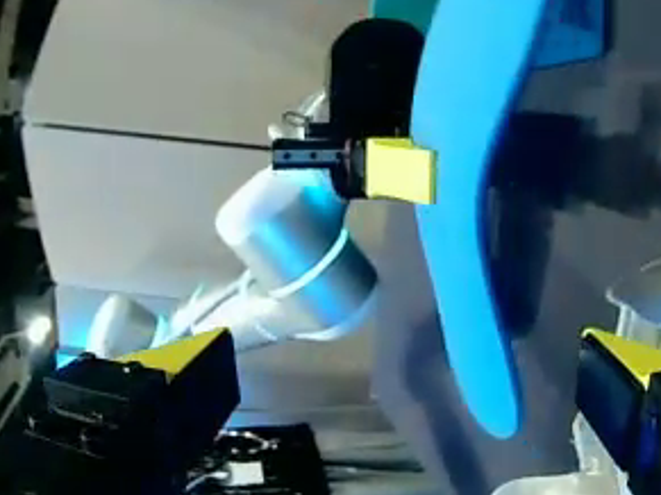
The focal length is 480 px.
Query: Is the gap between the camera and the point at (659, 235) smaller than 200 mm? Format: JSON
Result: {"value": false}
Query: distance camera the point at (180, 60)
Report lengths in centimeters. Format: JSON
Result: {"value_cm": 158.4}
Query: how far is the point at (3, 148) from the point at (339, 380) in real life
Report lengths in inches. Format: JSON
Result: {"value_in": 189.9}
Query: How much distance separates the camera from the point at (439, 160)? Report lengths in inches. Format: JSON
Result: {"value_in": 7.1}
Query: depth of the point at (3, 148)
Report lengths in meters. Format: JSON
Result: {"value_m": 4.582}
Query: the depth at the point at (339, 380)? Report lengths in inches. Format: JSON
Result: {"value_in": 88.6}
